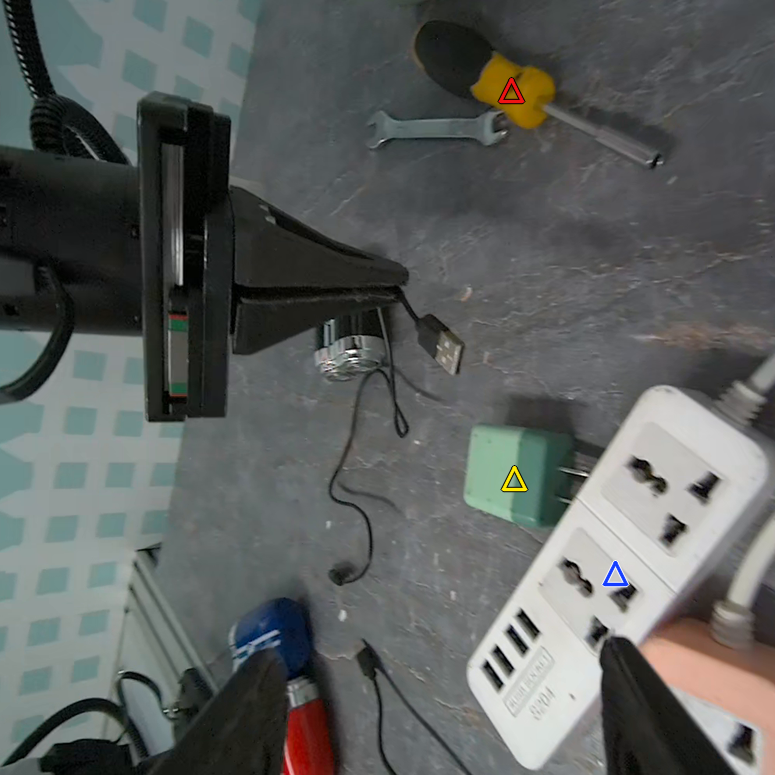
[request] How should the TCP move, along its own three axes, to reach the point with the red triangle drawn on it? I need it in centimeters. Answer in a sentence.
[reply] In gripper coordinates, the offset from the fingertips to the point with the red triangle drawn on it is 3.6 centimetres to the right, 9.8 centimetres up and 24.1 centimetres forward.
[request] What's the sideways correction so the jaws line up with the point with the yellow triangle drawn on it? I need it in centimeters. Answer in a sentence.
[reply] The side-to-side move that centers the gripper on the point with the yellow triangle drawn on it is 3.4 centimetres to the right.
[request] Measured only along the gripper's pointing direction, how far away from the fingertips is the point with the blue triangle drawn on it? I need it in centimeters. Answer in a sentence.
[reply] Counting only the direction the gripper points, the point with the blue triangle drawn on it is ahead of the jaw tips by 9.0 centimetres.
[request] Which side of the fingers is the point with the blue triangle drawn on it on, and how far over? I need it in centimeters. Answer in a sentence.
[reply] The TCP must translate sideways to align with the point with the blue triangle drawn on it, by 6.7 centimetres to the right.
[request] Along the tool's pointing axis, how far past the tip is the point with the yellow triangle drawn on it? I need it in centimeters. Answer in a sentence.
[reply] Depth-wise, along the approach, the point with the yellow triangle drawn on it lies in front of the fingers by 13.9 centimetres.
